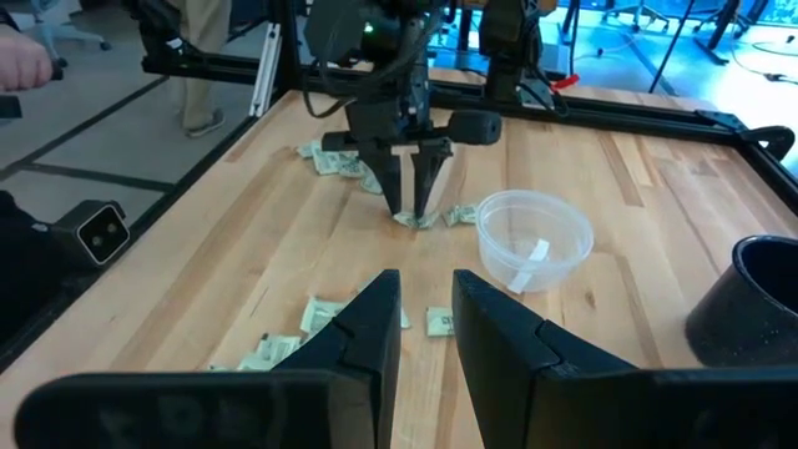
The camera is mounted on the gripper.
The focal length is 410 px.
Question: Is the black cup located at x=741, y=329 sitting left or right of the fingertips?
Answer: right

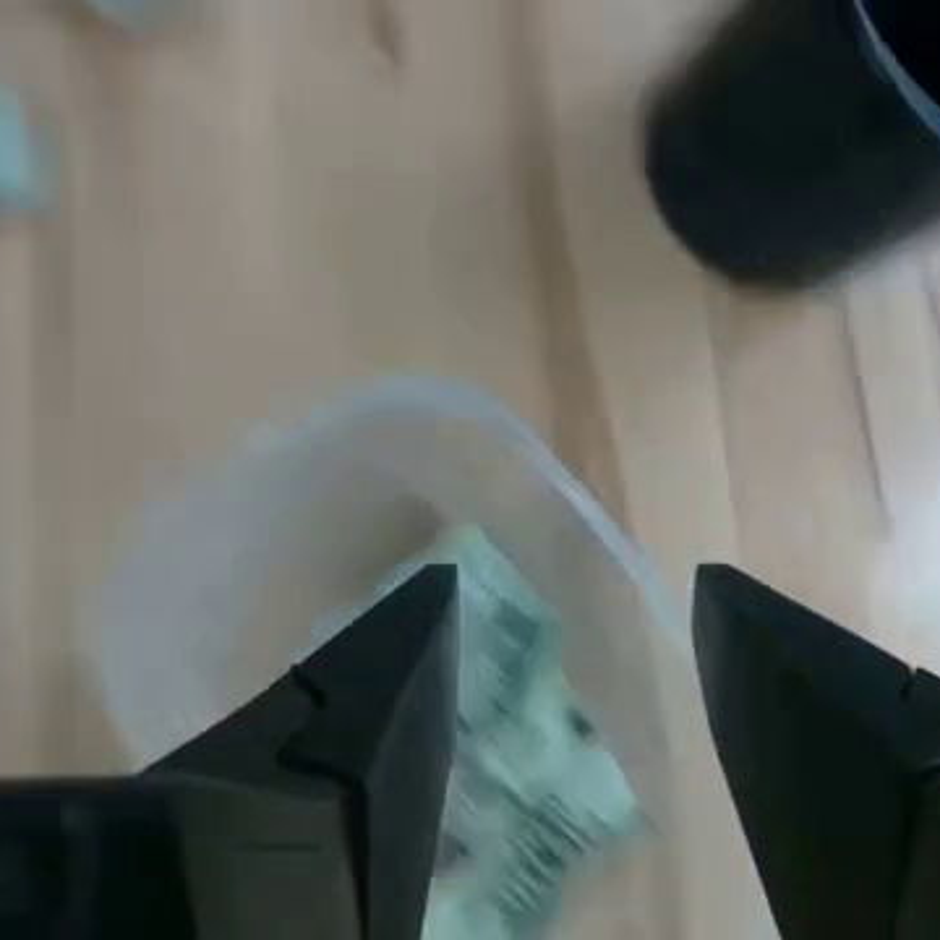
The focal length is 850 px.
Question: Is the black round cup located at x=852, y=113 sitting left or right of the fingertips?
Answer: right

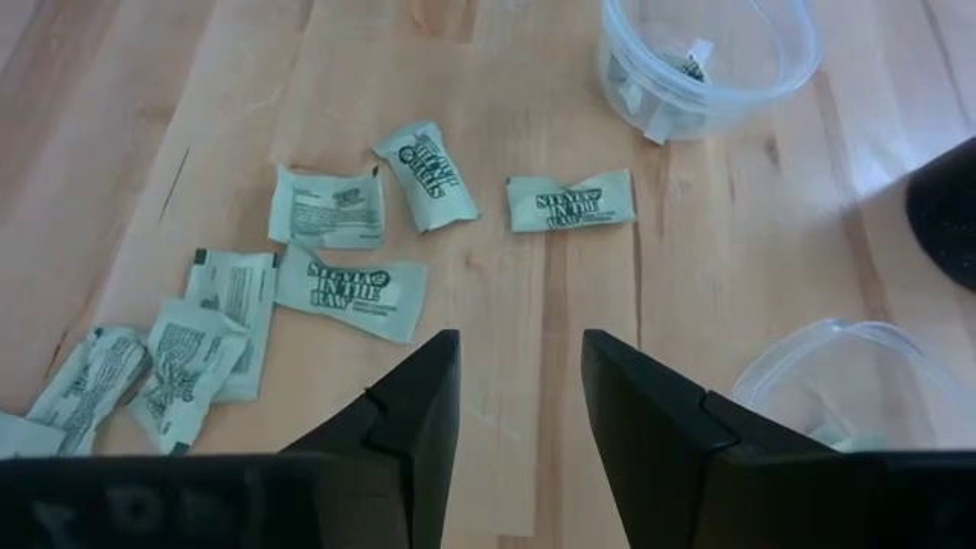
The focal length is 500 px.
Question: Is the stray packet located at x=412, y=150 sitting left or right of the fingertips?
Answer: left

